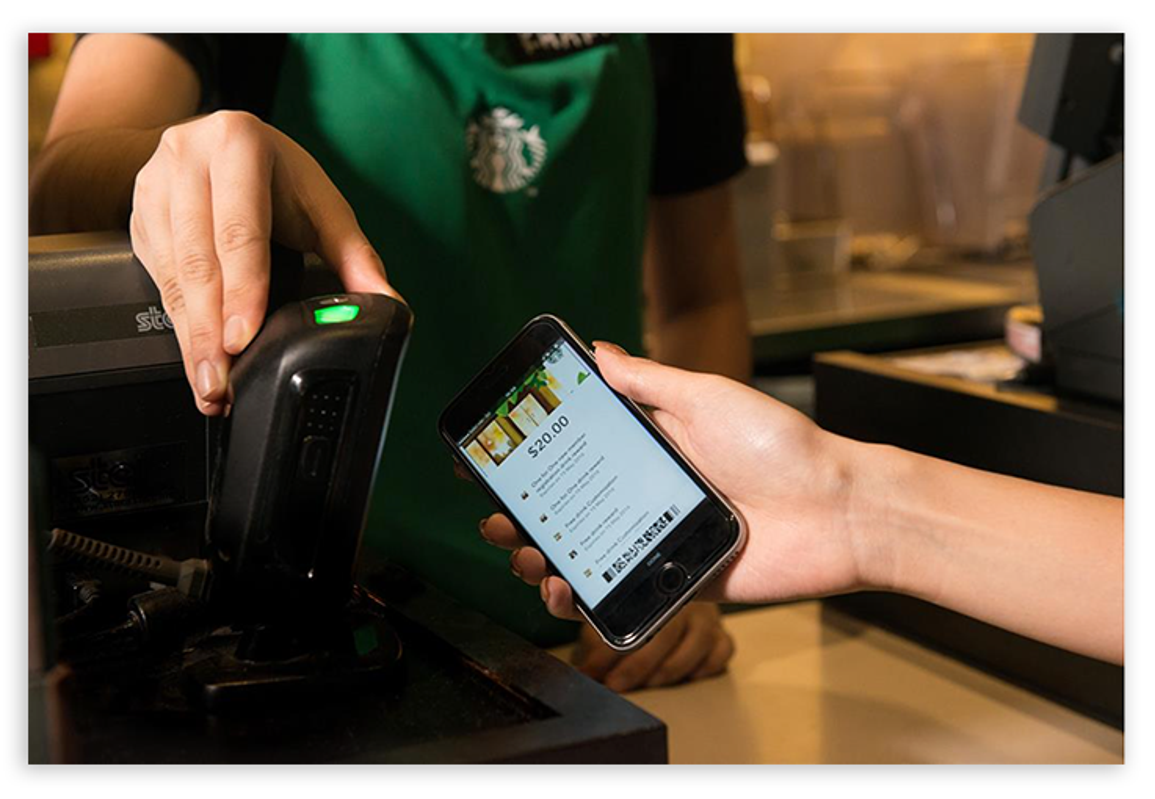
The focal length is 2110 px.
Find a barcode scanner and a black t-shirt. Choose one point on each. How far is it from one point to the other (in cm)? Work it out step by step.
Barcode scanner: pixel (300, 508), depth ≈ 85.6 cm
Black t-shirt: pixel (676, 90), depth ≈ 137.6 cm
Gap in the image plane ≈ 30.3 cm
Depth gap = 137.6 − 85.6 = 52.0 cm
Straight-line distance = √(gap in the image plane² + depth gap²) = √(30.3² + 52.0²) = 60.2 cm
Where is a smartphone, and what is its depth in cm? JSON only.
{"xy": [593, 484], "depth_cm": 97.2}
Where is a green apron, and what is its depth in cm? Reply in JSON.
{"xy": [480, 240], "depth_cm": 119.7}
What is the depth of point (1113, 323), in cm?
126.2
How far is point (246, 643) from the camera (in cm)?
86.9
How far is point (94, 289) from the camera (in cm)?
92.5
